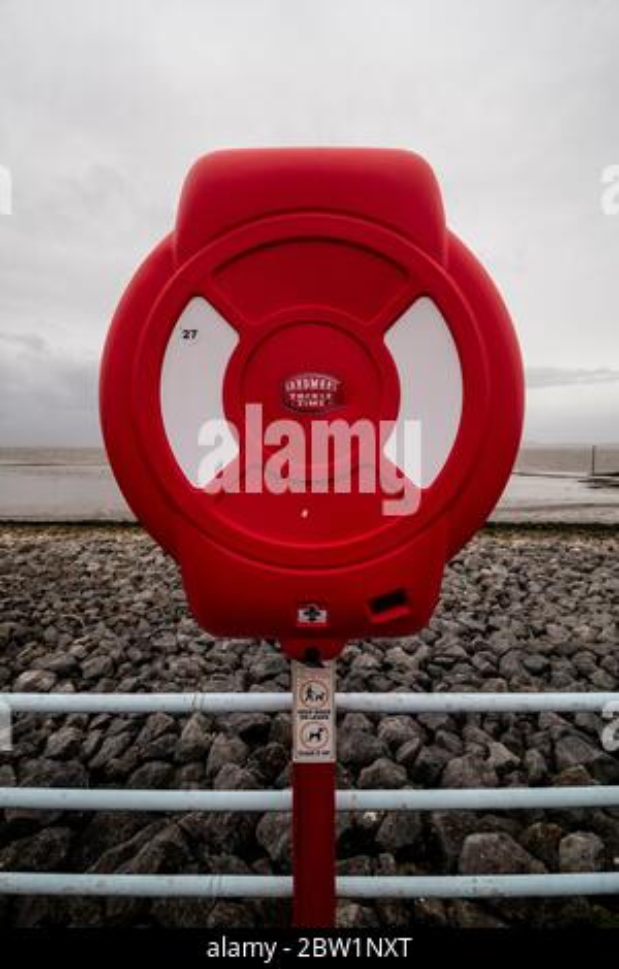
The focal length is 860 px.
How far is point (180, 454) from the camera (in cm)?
146.8
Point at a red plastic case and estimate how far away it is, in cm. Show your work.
Location: (337, 330)
Edge pixels: (312, 149), (316, 648)
Size in the image = √((316 - 312)² + (648 - 149)²) = 499 px
Physical size ≈ 84.9 cm
Depth = focal length · physical size / size in the image = 860 · 84.9 / 499 = 146.3 cm
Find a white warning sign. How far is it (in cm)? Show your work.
Location: (312, 712)
Edge pixels: (312, 666), (314, 761)
Size in the image = √((314 - 312)² + (761 - 666)²) = 95 px
Physical size ≈ 18.2 cm
Depth = focal length · physical size / size in the image = 860 · 18.2 / 95 = 164.8 cm
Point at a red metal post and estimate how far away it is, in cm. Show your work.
Location: (314, 796)
Edge pixels: (312, 664), (314, 926)
Size in the image = √((314 - 312)² + (926 - 664)²) = 262 px
Physical size ≈ 50.2 cm
Depth = focal length · physical size / size in the image = 860 · 50.2 / 262 = 164.8 cm
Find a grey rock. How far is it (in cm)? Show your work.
Location: (496, 856)
Edge pixels: (461, 852), (541, 862)
Size in the image = √((541 - 461)² + (862 - 852)²) = 81 px
Physical size ≈ 24.3 cm
Depth = focal length · physical size / size in the image = 860 · 24.3 / 81 = 258.0 cm
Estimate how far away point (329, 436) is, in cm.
145.0
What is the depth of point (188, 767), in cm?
327.5
